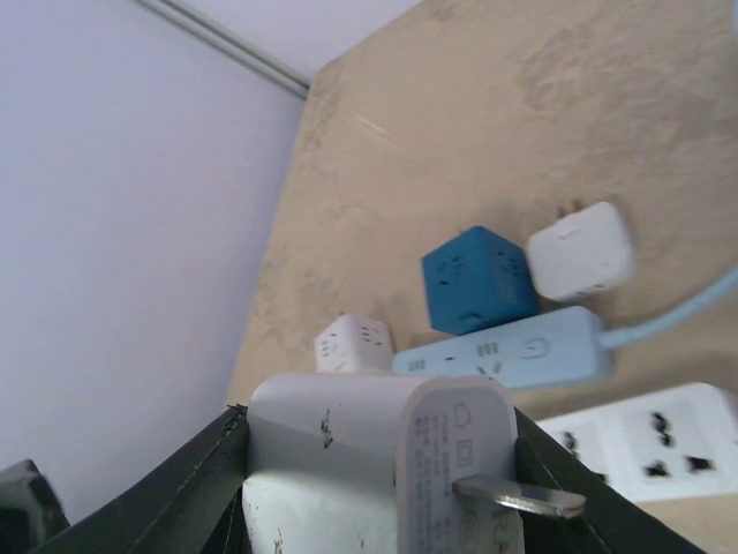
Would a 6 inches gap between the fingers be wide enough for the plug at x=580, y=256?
Yep

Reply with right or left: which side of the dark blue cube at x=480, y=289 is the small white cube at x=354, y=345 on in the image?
left

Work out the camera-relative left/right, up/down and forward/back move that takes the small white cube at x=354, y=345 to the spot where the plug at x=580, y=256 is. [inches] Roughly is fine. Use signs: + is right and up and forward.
[+6, +3, -4]

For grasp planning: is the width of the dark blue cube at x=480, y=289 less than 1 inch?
Nope

